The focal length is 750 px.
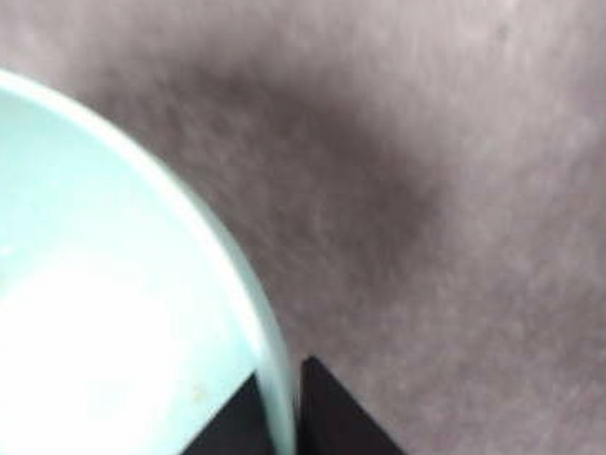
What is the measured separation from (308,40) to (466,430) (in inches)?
3.43

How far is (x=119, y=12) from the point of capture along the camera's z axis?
0.560 feet

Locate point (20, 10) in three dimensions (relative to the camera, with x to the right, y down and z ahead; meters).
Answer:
(-0.067, -0.051, 0.176)

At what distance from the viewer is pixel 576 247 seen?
149 millimetres

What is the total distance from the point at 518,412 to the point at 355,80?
75 millimetres

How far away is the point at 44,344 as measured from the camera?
0.522 ft

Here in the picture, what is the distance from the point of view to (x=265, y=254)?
161mm

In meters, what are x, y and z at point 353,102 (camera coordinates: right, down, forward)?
(0.011, -0.027, 0.159)

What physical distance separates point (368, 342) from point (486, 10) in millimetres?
72

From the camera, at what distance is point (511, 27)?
0.153 m

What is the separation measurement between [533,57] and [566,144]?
19 millimetres

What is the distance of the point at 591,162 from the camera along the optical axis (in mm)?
149

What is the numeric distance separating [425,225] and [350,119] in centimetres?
2.7

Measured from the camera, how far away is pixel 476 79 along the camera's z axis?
6.06 inches

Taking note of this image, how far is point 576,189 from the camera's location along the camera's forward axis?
149mm

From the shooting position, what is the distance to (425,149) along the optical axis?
0.509 feet

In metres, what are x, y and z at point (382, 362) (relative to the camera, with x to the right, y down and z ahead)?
(0.016, 0.028, 0.155)
